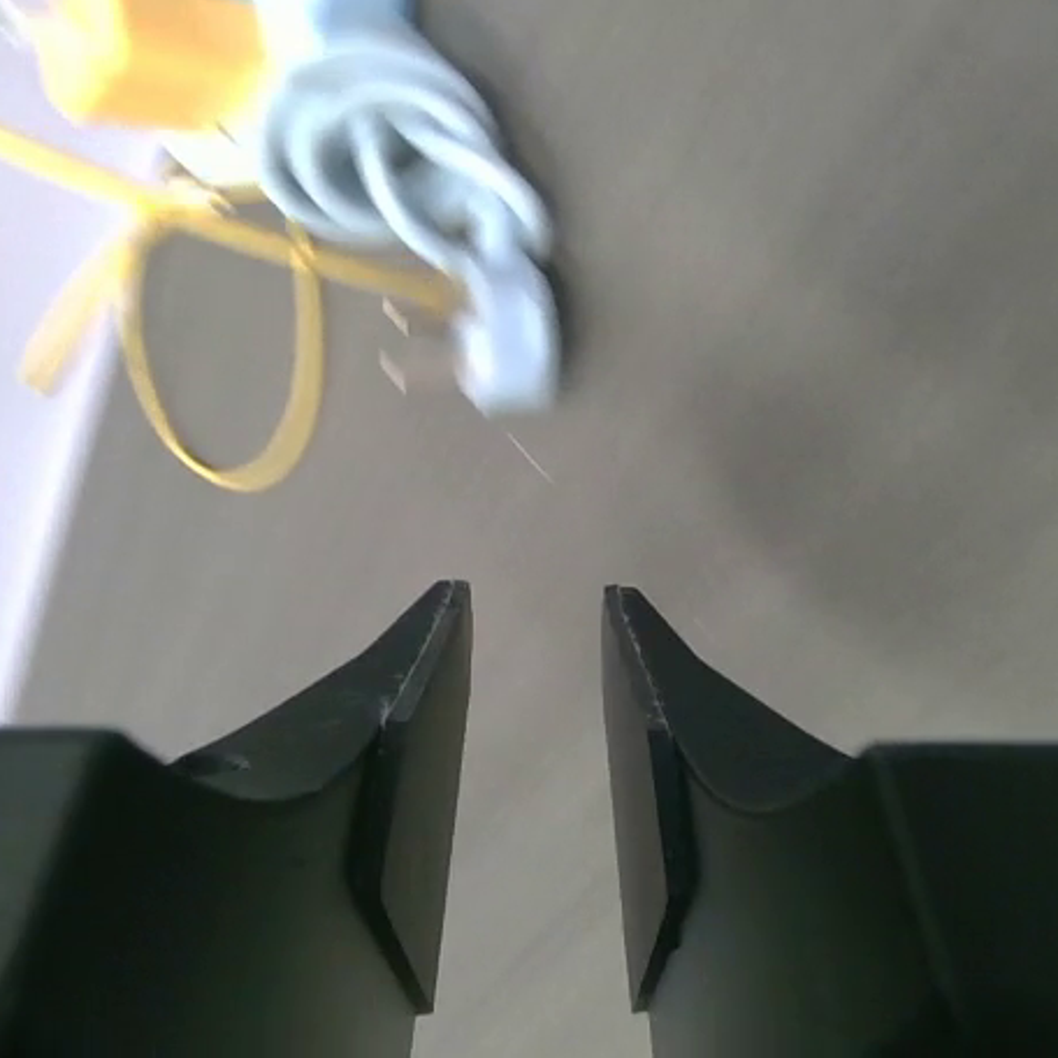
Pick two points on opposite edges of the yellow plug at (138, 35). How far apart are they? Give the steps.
Physical size ≈ 5.5 cm
Edge pixels: (36, 25), (262, 49)
Apparent size = √((262 − 36)² + (49 − 25)²) = 227 px
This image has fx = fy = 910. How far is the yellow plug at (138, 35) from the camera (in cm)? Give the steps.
Distance = focal length × physical size ÷ apparent size = 910 × 5.5 ÷ 227 = 22.0 cm
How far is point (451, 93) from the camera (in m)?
0.22
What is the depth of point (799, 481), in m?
0.20
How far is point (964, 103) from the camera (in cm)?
17.2
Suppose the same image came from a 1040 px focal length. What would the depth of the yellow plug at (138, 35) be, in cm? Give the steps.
Distance = focal length × physical size ÷ apparent size = 1040 × 5.5 ÷ 227 = 25.2 cm
